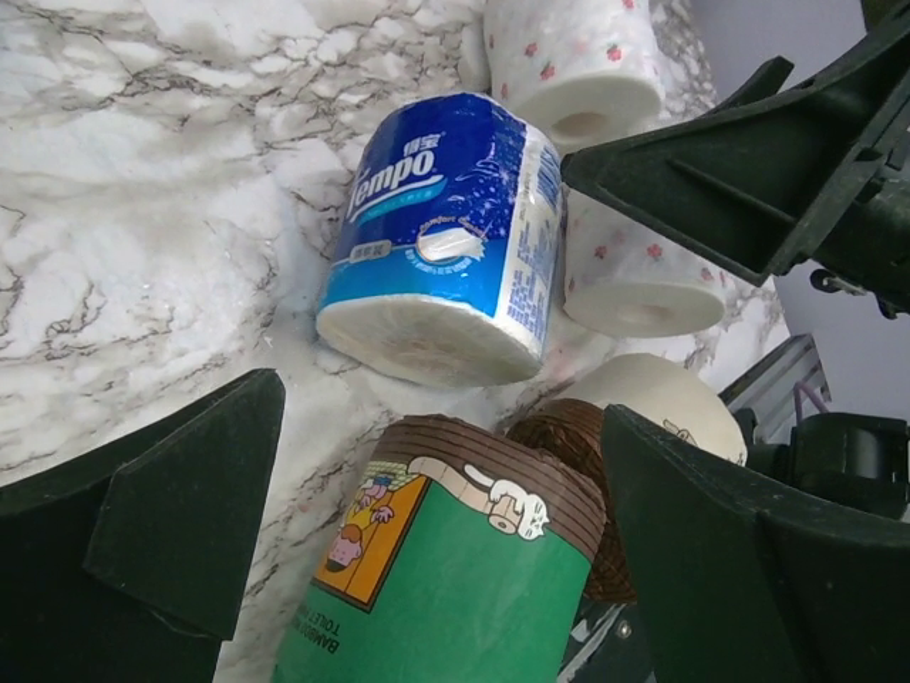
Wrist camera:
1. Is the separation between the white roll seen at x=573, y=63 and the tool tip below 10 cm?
no
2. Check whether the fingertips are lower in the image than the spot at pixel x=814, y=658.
no
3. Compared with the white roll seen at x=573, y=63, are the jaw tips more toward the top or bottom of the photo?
bottom
